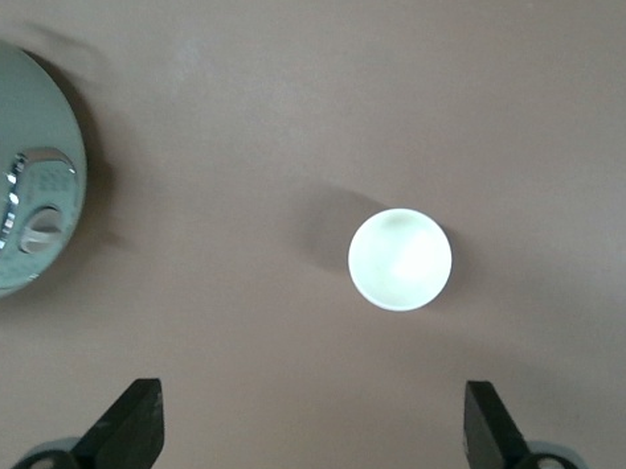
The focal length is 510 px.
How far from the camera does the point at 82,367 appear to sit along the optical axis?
523 mm

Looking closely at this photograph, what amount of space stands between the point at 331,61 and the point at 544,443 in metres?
0.402

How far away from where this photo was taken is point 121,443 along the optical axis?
5.10 inches

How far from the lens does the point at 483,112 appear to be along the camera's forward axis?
44.1cm

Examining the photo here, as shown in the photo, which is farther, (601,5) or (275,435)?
(275,435)

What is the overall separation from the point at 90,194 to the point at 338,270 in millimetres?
247

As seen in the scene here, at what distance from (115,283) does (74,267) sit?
0.044 metres

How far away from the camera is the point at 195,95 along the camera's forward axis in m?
0.476

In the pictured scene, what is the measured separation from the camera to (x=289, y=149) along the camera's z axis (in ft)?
1.542

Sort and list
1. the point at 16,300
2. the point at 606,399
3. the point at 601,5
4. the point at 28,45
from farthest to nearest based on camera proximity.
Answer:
the point at 16,300 > the point at 28,45 > the point at 606,399 > the point at 601,5

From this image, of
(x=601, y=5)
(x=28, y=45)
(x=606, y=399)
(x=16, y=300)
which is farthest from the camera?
(x=16, y=300)

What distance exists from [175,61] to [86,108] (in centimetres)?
9.7

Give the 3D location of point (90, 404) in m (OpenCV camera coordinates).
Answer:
(-0.219, 0.169, 0.527)

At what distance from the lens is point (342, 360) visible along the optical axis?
48.6cm

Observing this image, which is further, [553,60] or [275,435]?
[275,435]

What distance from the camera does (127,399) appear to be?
0.142 meters

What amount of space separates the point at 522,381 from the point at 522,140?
0.721 ft

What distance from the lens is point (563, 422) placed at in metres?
0.463

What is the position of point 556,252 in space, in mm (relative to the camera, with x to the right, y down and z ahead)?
(218, 17, 446)

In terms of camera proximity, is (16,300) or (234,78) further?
(16,300)

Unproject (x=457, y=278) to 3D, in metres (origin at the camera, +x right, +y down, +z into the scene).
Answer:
(0.132, 0.040, 0.462)

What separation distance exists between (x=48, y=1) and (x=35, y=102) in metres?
0.130

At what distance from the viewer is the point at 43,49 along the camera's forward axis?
19.34 inches
